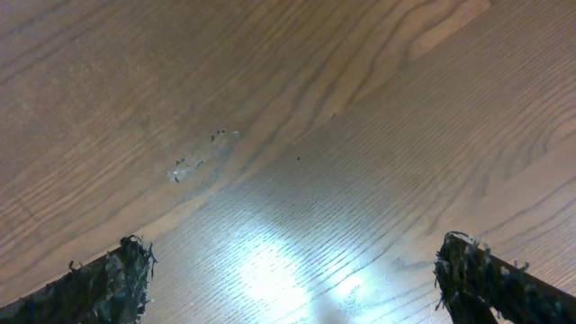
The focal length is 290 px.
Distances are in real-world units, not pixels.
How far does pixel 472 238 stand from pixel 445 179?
8.7 cm

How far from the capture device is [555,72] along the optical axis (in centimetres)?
32.2

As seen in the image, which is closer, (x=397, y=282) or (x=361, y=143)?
(x=361, y=143)

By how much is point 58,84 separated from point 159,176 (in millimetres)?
121

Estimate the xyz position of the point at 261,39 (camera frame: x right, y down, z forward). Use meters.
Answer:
(-0.023, -0.115, 0.276)

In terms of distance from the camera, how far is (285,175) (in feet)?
0.999

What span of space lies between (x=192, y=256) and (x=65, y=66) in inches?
8.53

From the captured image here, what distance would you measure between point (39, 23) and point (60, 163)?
0.123m

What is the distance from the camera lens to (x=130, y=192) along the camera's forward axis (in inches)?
11.32

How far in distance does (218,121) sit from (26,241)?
222mm

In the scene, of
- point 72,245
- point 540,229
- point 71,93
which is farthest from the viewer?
point 540,229

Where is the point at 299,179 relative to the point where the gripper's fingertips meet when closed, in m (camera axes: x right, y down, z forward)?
(0.015, -0.015, 0.213)

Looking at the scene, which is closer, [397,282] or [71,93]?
[71,93]

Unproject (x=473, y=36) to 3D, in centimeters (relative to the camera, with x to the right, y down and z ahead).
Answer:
(19.7, -13.0, 30.3)

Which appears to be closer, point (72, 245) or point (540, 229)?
point (72, 245)

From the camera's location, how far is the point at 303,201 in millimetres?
313

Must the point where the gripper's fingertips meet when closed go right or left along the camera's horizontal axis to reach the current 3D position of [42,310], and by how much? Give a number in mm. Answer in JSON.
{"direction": "left", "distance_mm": 48}

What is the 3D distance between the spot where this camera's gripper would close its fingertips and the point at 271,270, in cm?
24.5

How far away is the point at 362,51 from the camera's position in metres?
0.291

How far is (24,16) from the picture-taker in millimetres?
248

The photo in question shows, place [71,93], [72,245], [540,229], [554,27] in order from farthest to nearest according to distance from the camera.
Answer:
[540,229], [554,27], [72,245], [71,93]

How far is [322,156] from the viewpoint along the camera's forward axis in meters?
0.306

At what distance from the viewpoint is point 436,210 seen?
33.6 cm

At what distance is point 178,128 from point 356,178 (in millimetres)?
190

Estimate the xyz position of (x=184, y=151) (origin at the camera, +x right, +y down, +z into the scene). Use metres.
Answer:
(-0.099, -0.009, 0.287)

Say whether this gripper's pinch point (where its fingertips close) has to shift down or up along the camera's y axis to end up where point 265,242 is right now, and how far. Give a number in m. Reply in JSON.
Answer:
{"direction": "down", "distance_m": 0.054}

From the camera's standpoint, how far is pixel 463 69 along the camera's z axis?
0.308m
